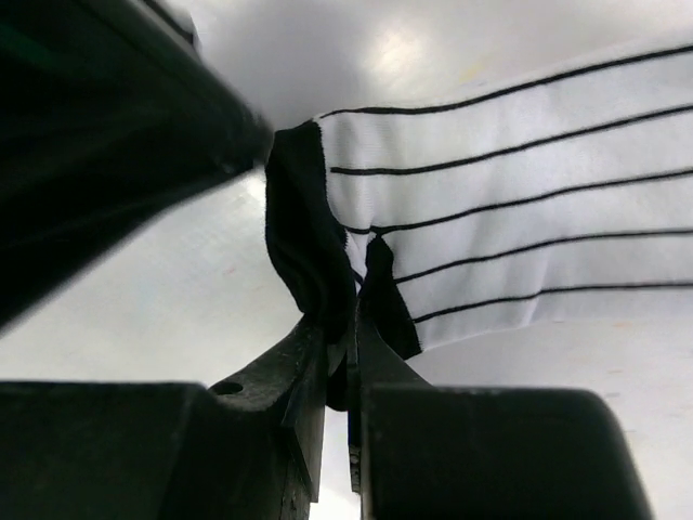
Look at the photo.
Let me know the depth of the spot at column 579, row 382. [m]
0.151

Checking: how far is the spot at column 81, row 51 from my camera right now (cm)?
5.6

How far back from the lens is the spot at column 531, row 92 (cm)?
12.8

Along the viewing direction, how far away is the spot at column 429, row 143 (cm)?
13.4

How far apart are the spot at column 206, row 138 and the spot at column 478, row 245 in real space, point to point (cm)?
9.2

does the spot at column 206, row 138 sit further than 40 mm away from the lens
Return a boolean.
True

